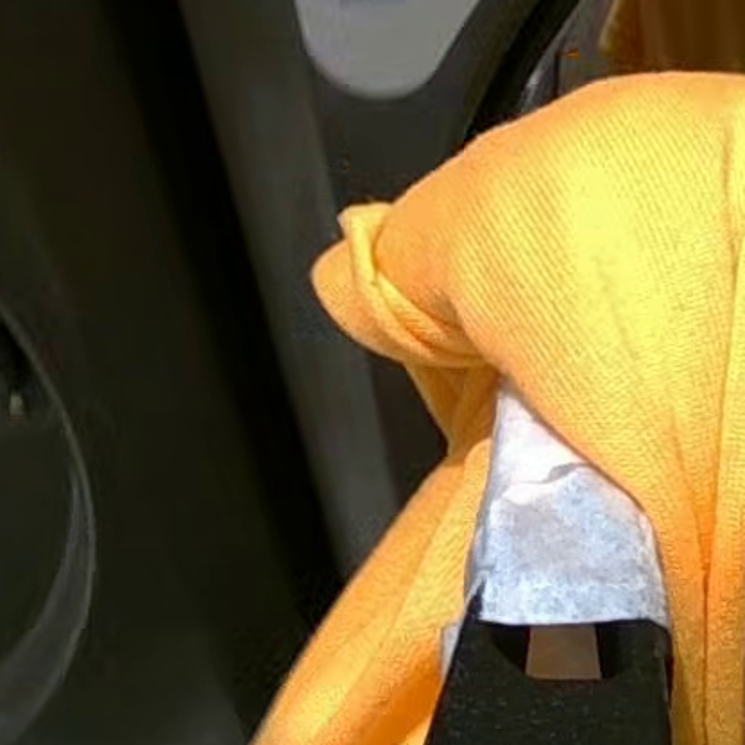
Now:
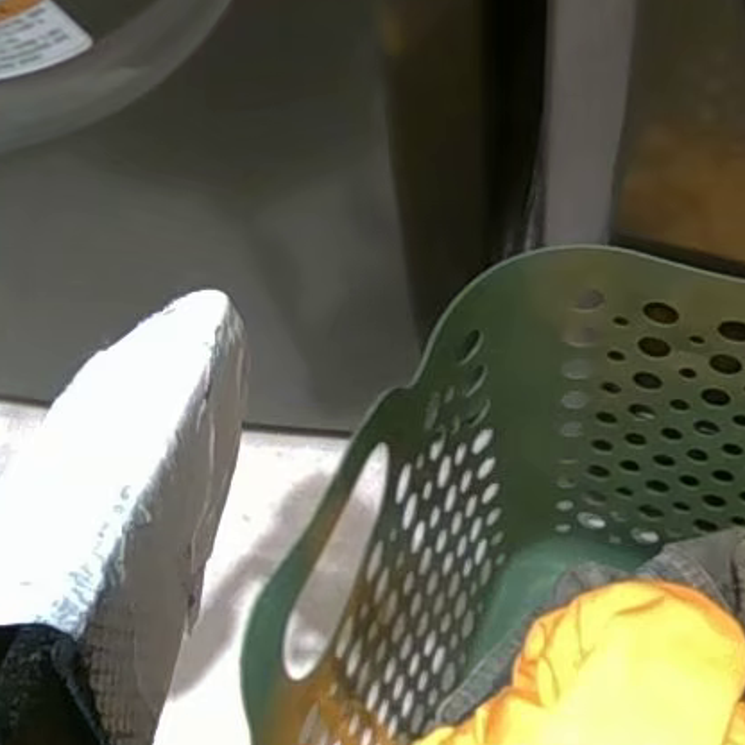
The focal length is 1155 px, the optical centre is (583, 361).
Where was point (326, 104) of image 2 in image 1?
[182, 704]
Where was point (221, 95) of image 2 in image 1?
[84, 721]
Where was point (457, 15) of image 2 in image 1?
[281, 604]
